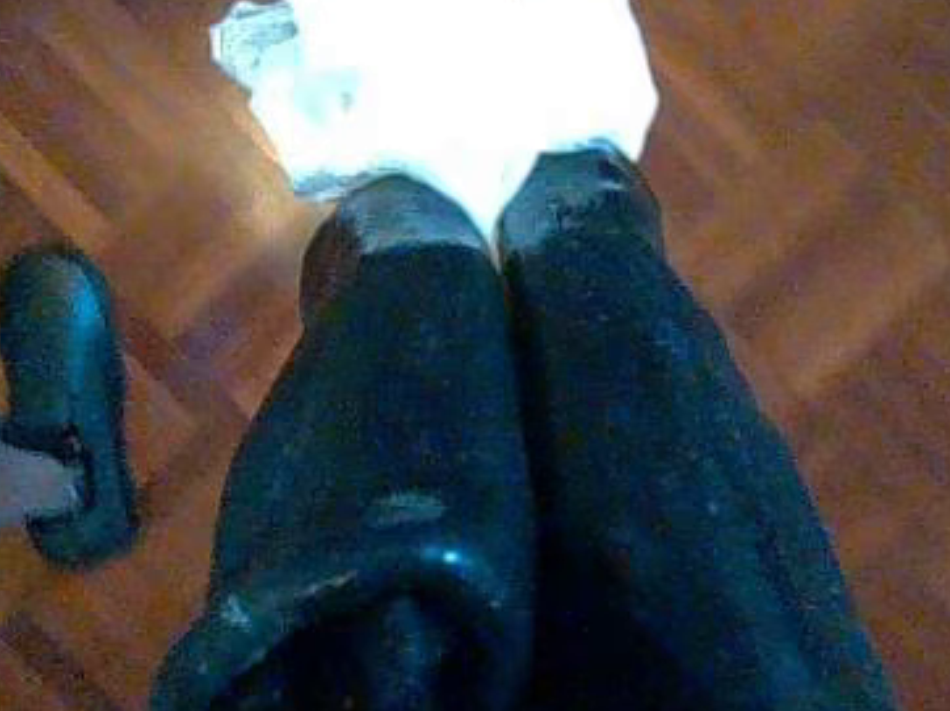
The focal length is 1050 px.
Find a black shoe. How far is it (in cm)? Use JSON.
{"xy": [61, 360], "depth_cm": 62.3}
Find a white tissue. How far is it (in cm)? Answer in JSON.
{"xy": [394, 59], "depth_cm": 9.1}
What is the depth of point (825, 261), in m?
0.619
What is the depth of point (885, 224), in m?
0.614
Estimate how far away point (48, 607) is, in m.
0.663
